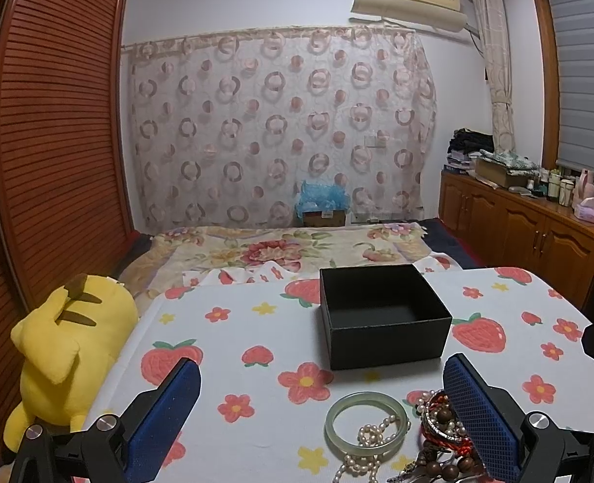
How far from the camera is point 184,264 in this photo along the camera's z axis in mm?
1145

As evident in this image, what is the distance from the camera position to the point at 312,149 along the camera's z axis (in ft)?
7.023

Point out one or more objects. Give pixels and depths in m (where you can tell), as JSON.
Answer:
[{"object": "open black box", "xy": [384, 316], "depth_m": 0.372}, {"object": "strawberry-print cloth", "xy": [245, 430], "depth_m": 0.224}, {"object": "floral bedspread", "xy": [289, 250], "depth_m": 1.323}, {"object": "pearl strand", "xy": [364, 467]}, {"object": "yellow plush toy", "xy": [65, 352]}, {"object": "pale green bangle", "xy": [367, 425]}]

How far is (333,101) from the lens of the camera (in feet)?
6.602

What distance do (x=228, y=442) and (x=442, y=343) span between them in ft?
0.780

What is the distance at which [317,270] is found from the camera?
3.755 feet

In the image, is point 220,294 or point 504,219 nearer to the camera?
point 220,294

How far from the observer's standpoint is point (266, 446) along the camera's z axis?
0.684 ft

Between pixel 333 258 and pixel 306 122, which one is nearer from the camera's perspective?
pixel 333 258

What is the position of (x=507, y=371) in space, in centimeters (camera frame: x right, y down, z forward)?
(23.3, 13.9, 25.0)

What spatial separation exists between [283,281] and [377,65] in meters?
2.079

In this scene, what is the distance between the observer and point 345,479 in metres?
0.174

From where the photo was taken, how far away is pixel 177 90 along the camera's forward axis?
1.890 metres

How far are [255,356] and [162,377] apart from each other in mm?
112

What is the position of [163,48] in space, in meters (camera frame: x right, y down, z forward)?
(-1.026, -1.480, 1.753)

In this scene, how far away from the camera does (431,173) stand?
221.5cm

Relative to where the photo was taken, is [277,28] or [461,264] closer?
[461,264]

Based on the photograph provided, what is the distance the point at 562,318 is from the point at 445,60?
234.3cm
